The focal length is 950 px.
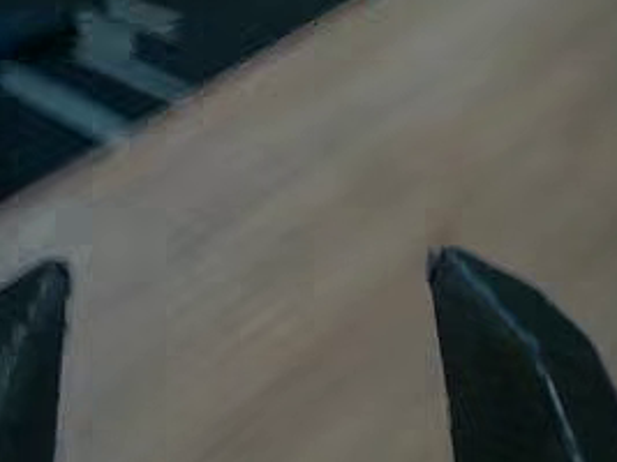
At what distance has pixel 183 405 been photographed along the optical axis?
39.5 centimetres

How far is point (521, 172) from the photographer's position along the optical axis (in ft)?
1.672

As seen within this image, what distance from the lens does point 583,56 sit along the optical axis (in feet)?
1.981

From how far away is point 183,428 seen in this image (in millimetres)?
384

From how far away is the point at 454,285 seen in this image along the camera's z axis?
0.106 meters

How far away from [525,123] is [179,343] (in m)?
0.245

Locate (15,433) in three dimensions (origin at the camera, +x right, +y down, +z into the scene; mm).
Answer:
(-25, 17, 77)

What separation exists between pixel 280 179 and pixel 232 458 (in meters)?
0.194

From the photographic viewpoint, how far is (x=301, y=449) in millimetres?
372

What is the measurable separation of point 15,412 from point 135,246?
0.413m

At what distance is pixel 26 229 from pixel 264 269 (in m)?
0.141

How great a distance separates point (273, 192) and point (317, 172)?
30 mm

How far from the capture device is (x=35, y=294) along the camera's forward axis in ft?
0.308

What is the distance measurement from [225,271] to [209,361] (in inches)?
2.43

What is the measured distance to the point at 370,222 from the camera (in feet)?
1.587

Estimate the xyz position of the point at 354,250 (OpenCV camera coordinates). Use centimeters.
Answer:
(2.1, 1.0, 46.8)

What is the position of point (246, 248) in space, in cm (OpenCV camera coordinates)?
(-3.3, 0.9, 47.6)

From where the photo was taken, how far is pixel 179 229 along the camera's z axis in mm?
494
